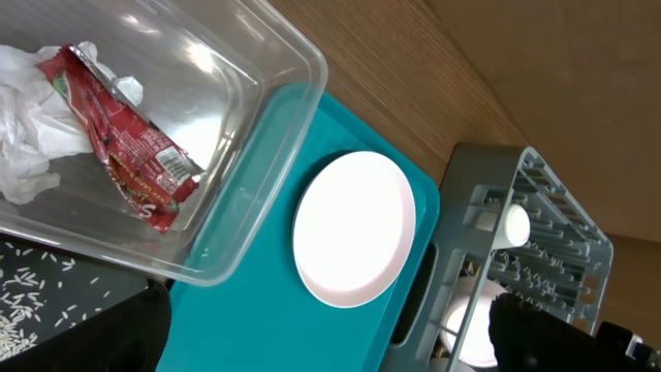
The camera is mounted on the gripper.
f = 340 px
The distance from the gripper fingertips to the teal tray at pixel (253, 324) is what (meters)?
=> About 0.292 metres.
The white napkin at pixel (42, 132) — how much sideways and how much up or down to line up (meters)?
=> Left by 0.187 metres and up by 0.009 metres.
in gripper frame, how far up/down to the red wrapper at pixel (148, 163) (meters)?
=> Down by 0.026 metres.
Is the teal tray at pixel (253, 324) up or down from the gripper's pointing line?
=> Down.
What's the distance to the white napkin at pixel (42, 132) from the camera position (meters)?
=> About 0.215 metres.
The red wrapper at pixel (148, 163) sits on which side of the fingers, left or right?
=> Left.
